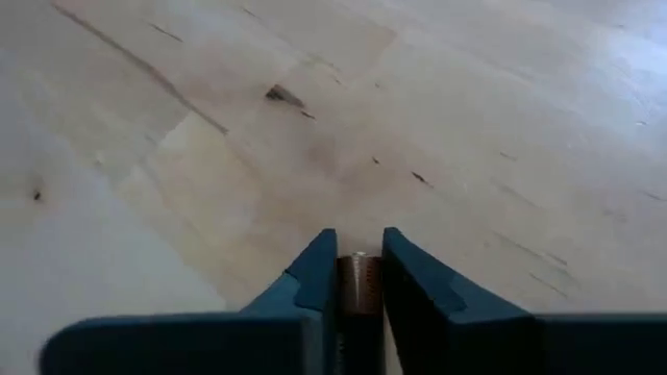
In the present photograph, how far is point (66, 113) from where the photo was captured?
145mm

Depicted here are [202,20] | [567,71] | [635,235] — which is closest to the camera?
[635,235]

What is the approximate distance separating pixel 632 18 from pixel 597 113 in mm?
49

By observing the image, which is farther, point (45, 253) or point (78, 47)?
point (78, 47)

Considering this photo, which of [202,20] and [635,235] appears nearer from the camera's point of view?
[635,235]

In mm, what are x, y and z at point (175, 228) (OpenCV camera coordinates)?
(-56, 14, 120)

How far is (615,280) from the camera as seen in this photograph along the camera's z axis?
0.100 m

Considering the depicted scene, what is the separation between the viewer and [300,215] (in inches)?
4.61

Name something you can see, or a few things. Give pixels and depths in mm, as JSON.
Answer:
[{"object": "small battery", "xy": [359, 279], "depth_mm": 95}]

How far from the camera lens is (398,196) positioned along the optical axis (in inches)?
4.56

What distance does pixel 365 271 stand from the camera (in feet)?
0.314

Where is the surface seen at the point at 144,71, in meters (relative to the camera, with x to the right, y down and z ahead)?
(-0.084, -0.052, 0.149)

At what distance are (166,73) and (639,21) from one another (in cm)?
19.4

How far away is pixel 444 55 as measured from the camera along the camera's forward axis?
135 millimetres

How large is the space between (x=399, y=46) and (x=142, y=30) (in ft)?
0.393

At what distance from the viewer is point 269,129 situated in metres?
0.131

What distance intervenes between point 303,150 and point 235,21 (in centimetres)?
7.7

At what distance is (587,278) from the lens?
0.330 ft
